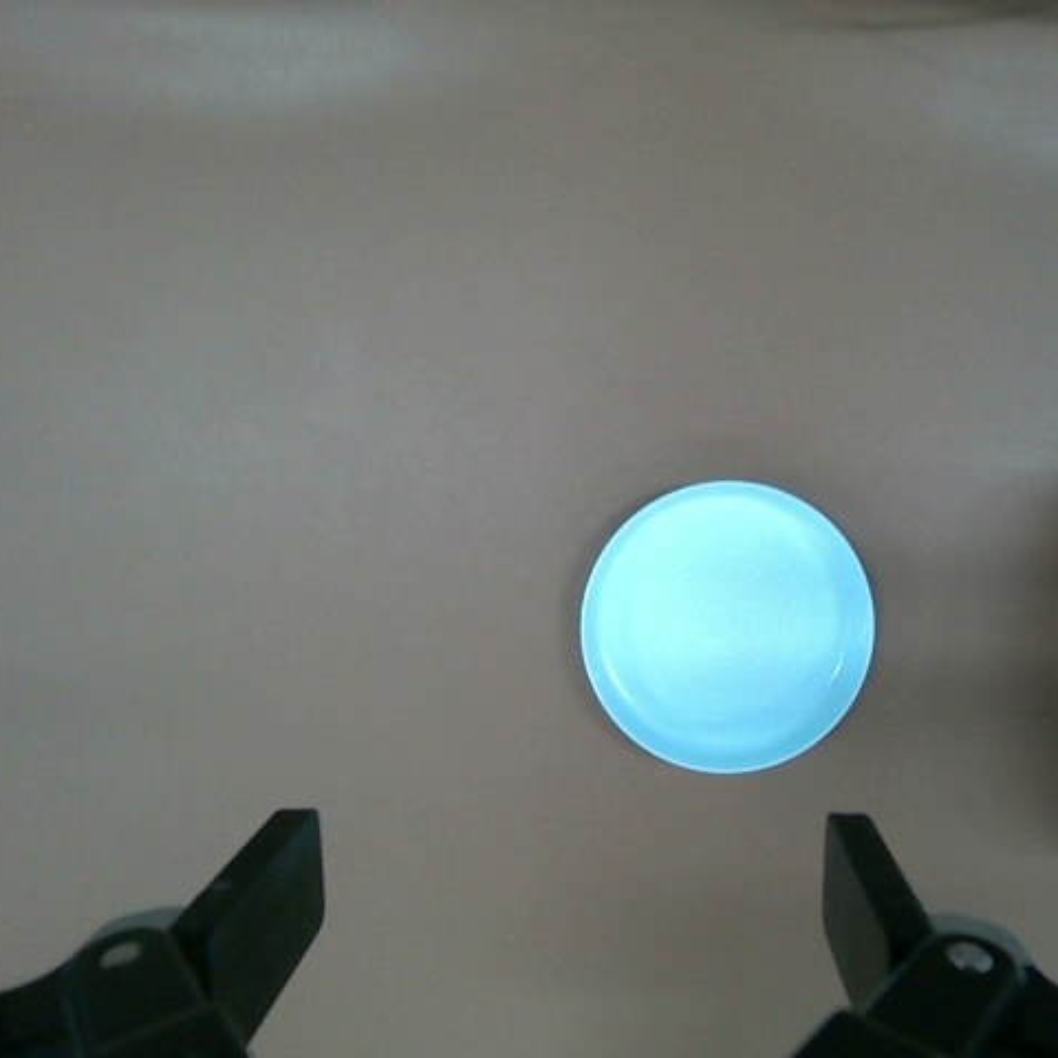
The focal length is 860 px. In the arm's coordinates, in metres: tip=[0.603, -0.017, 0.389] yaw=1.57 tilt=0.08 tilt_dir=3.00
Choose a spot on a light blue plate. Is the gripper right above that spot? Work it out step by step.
Light blue plate: at (730, 605)
Where the gripper would land: (605, 629)
Gap right in the picture ~ 0.081 m
Gap up in the picture ~ 0.014 m
Picture right, in the arm's axes = (cos(yaw), sin(yaw)) = (cos(1.57), sin(1.57)) = (0.001, 1.000)
Picture up, in the arm's axes = (-sin(yaw), cos(yaw)) = (-1.000, 0.001)
Move = gap right * picture right + gap up * picture up = 0.081 * (0.001, 1.000) + 0.014 * (-1.000, 0.001) = (-0.014, 0.081) m
New position = tip + move = (0.603, -0.017) + (-0.014, 0.081) = (0.589, 0.064) m
Distance to move = sqrt((-0.014)**2 + 0.081**2) = 0.082 m
Lined up (within 0.02 m)? 0.082 >= 0.02, so no
